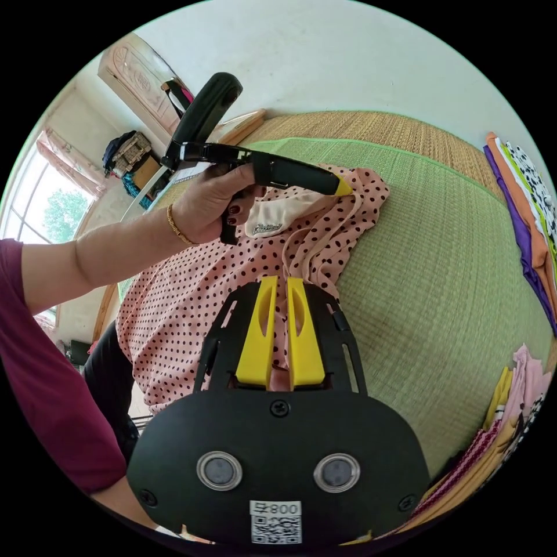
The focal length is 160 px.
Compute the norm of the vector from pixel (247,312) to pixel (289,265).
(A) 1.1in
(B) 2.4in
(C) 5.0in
(C) 5.0in
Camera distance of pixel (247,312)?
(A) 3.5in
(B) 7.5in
(A) 3.5in
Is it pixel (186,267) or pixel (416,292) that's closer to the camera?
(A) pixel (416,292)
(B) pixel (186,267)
(A) pixel (416,292)
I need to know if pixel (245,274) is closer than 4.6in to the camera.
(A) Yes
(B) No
(B) No
